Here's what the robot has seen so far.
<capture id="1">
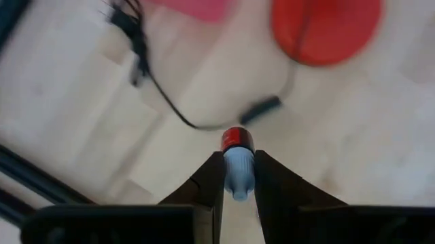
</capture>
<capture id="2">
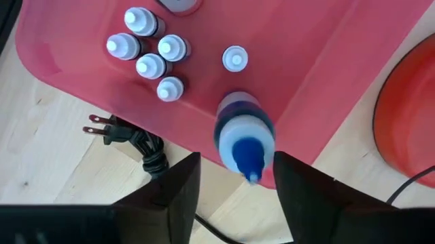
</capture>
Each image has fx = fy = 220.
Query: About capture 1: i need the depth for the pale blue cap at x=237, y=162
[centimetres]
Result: 9.7 cm.
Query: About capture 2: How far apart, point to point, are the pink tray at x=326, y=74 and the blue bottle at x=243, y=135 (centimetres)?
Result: 12.1 cm.
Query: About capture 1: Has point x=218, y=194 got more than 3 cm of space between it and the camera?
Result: Yes.
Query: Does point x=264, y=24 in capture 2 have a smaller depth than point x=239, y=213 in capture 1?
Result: Yes.
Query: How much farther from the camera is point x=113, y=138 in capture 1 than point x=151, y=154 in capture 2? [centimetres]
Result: 10.5 cm.
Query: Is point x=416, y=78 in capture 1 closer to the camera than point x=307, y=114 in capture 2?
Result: No.
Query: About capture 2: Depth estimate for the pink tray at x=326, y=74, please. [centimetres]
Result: 18.8 cm.
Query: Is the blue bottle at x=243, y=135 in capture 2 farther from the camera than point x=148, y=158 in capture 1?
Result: No.
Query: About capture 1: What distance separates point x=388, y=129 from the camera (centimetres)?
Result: 31.8 cm.
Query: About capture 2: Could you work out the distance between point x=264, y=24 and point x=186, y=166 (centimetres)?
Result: 14.2 cm.
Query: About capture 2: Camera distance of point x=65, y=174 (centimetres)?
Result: 22.2 cm.
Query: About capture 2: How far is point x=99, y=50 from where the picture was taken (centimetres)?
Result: 18.4 cm.
